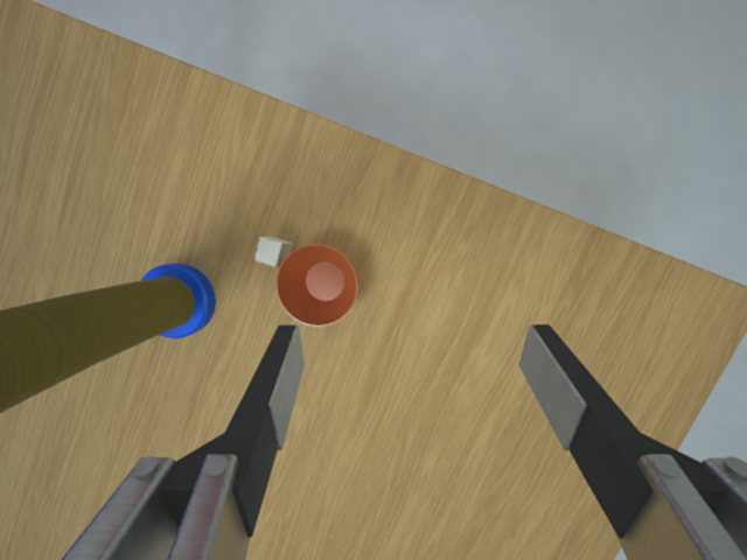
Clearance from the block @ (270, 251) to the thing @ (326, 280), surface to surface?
6 mm
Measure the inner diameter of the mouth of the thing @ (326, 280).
86 mm
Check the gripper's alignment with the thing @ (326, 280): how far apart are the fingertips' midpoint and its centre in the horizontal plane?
94 mm
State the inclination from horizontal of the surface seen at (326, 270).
0 degrees
